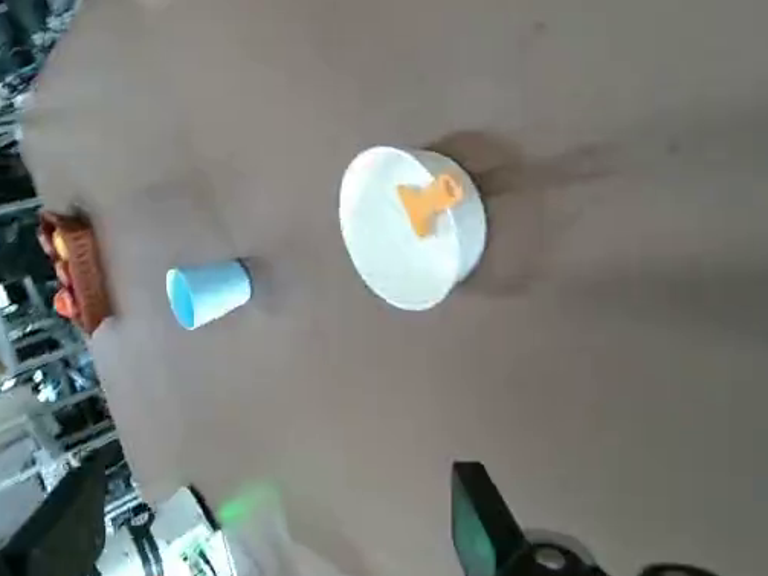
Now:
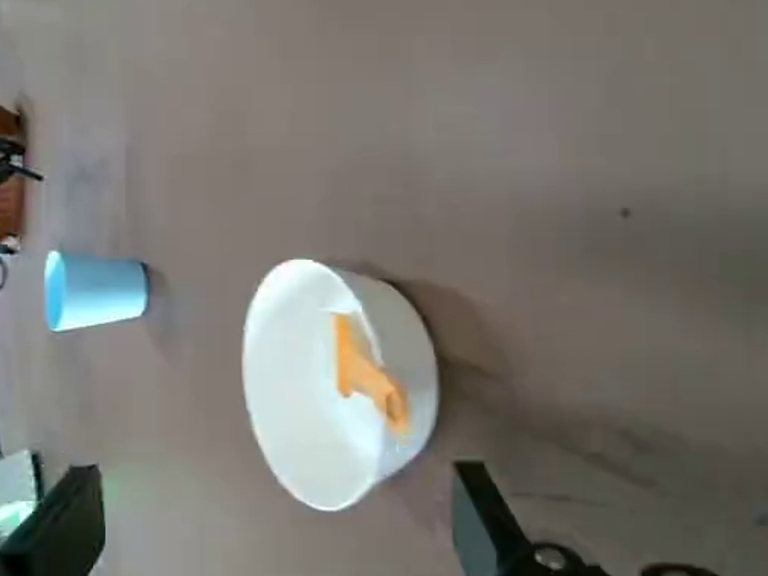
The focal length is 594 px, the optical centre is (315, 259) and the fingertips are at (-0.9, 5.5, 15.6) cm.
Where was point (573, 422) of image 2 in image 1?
[565, 163]
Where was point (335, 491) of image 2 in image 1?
[433, 289]
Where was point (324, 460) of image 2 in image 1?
[417, 278]
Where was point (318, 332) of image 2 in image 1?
[390, 205]
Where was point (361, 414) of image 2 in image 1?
[438, 247]
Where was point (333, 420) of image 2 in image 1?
[418, 257]
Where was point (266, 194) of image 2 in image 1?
[319, 143]
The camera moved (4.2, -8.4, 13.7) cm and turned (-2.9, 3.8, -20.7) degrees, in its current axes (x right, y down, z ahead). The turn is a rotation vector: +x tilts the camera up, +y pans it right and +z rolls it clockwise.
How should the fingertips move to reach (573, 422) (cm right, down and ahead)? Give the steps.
In image 1: (565, 163)
Lens distortion: small
Corrected for the turn = (565, 163) rotated by (2.9, -3.8, 20.7) degrees = (544, 222)
Parallax in y = 222 - 422 = -200 px
Pixels from centre = 222 - 259 = -37 px
Depth = (focal length · move down - pixels from centre · move ahead) / parallax = (594 · (-8.4) - (-37) · 13.7) / (-200) = (-4989.6 - (-506.9)) / (-200) = -4482.7 / (-200) = 22.4 cm
Right of the camera = (x - centre x) · depth / focal length = (573 - 315) · 22.4 / 594 = 9.7 cm
Down from the camera = (y - centre y) · depth / focal length = (422 - 259) · 22.4 / 594 = 6.1 cm
Offset = (right, down, depth) - fingertips = (9.7, 6.1, 22.4) - (-0.9, 5.5, 15.6) = (10.6, 0.6, 6.8) cm
Is that point where the fingertips would close? no
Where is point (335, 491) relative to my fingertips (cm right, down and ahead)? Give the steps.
In image 1: (433, 289)
Lens distortion: small
Corrected for the turn = (433, 289) rotated by (2.9, -3.8, 20.7) degrees = (380, 292)
Parallax in y = 292 - 491 = -199 px
Pixels from centre = 292 - 259 = 33 px
Depth = (focal length · move down - pixels from centre · move ahead) / parallax = (594 · (-8.4) - 33 · 13.7) / (-199) = (-4989.6 - 452.1) / (-199) = -5441.7 / (-199) = 27.3 cm
Right of the camera = (x - centre x) · depth / focal length = (335 - 315) · 27.3 / 594 = 0.9 cm
Down from the camera = (y - centre y) · depth / focal length = (491 - 259) · 27.3 / 594 = 10.7 cm
Offset = (right, down, depth) - fingertips = (0.9, 10.7, 27.3) - (-0.9, 5.5, 15.6) = (1.8, 5.2, 11.7) cm
Is that point where the fingertips would close? no
